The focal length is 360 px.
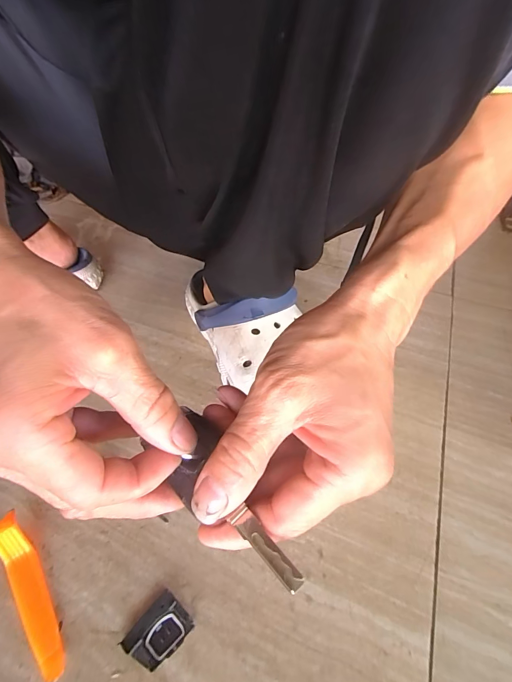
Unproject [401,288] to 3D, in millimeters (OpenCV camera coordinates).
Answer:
(74, -26, 187)

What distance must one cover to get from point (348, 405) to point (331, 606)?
187mm

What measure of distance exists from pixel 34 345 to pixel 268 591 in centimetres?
23.2

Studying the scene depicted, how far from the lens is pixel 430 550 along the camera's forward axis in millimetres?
279

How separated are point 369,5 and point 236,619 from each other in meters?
0.311

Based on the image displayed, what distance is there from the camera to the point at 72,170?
371 millimetres

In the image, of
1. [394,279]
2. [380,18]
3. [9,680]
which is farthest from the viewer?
[9,680]

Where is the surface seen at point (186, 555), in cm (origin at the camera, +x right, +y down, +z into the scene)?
(-5.2, 16.2, 26.6)

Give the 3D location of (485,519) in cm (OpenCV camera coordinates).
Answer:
(18.8, 14.8, 29.8)

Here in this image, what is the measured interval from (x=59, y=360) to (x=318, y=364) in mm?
106

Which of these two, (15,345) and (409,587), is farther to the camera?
(409,587)

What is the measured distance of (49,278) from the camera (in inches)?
5.97

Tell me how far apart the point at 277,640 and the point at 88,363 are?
0.224 meters

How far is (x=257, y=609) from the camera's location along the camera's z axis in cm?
24.5

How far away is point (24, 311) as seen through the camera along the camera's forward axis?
0.461ft

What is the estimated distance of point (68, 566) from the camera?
256 mm

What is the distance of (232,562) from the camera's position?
26.5 centimetres

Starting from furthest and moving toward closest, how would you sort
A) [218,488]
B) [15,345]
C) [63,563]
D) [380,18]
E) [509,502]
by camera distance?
1. [509,502]
2. [63,563]
3. [218,488]
4. [15,345]
5. [380,18]

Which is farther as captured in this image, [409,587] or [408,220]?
[409,587]

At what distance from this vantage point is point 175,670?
0.218m

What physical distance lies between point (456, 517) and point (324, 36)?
33.6 cm

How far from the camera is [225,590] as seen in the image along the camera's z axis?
0.827ft

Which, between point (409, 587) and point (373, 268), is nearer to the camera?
point (373, 268)
